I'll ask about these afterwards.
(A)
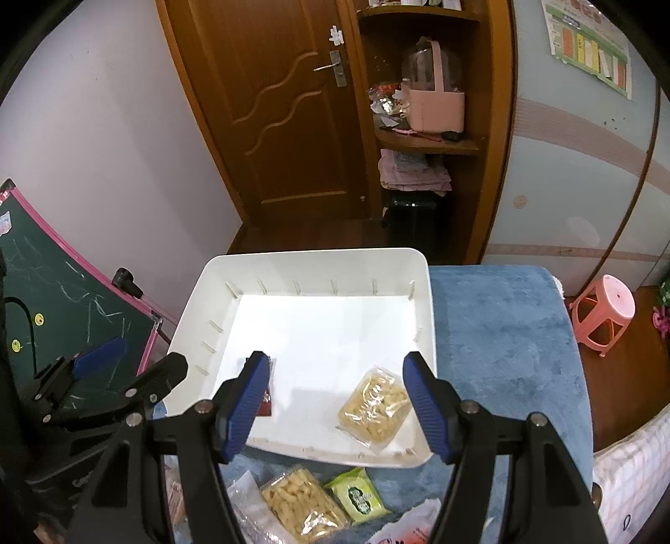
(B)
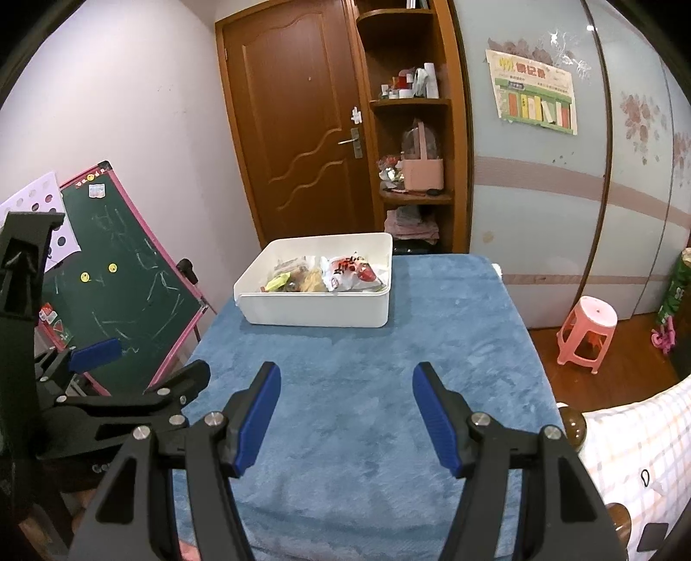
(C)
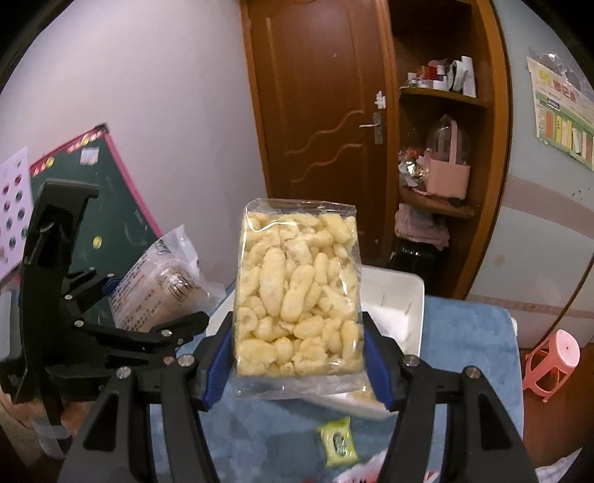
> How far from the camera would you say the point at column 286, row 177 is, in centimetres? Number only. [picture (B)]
156.1
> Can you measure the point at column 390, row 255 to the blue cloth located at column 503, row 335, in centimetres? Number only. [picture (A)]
19.4
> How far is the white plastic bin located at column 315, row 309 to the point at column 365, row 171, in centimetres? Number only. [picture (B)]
129.1
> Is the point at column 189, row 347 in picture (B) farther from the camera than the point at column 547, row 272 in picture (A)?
Yes
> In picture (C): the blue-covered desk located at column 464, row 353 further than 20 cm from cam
Yes
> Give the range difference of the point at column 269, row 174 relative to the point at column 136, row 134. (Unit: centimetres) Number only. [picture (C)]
90.7
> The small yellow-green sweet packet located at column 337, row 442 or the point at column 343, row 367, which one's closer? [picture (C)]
point at column 343, row 367
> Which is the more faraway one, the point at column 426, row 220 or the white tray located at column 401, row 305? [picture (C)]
point at column 426, row 220
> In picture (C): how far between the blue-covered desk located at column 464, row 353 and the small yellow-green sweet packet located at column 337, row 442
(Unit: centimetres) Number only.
27.0
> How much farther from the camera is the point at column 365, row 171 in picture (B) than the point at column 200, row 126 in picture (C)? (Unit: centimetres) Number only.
53.5
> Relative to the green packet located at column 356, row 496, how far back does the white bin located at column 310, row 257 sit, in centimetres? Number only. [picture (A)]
13.2
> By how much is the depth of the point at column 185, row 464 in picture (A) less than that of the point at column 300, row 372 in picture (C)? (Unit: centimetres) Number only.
4.7
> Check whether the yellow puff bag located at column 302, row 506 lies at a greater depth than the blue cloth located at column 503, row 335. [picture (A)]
No
